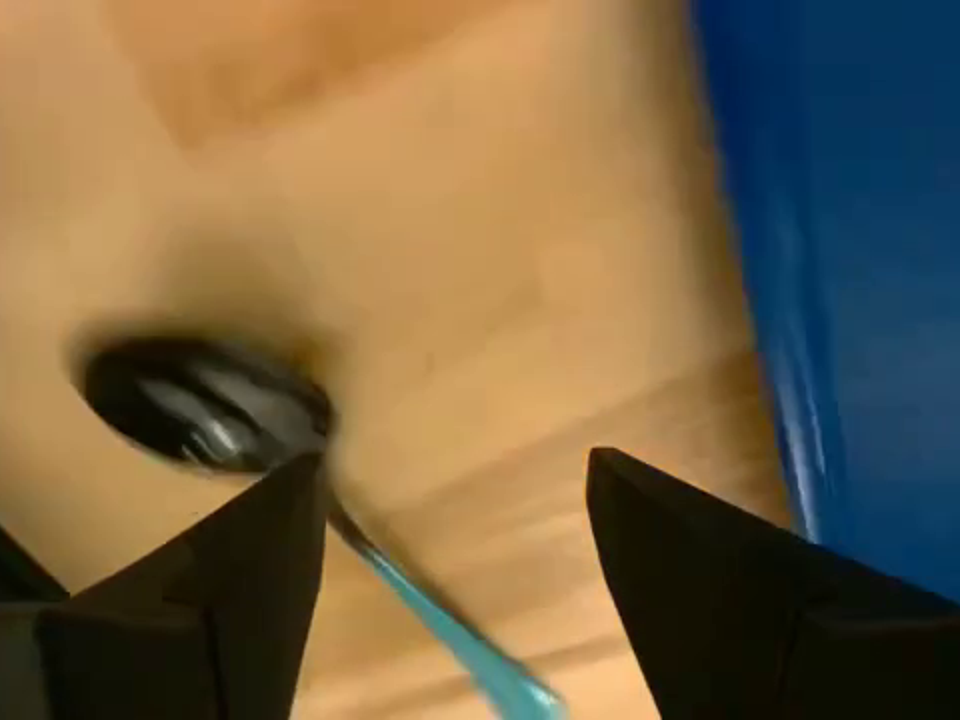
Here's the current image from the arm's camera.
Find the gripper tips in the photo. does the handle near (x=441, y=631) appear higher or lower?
Lower.
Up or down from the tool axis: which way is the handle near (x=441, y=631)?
Down.
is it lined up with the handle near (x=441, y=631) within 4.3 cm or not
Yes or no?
No.
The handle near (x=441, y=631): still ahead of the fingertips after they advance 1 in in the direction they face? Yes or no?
Yes.
